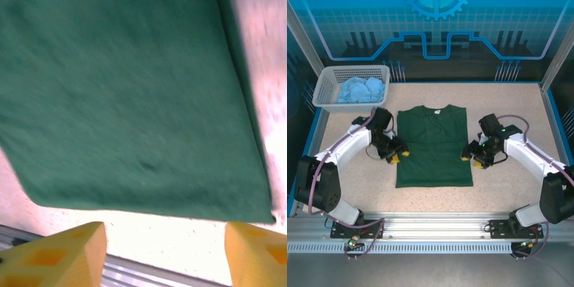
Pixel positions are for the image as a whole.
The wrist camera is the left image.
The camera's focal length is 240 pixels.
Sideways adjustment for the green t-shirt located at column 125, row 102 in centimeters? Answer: 3.1 cm left or so.
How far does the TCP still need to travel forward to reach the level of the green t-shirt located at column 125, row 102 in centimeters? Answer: That'd be 12.0 cm.
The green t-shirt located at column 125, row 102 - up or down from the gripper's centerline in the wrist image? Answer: That's a move up.
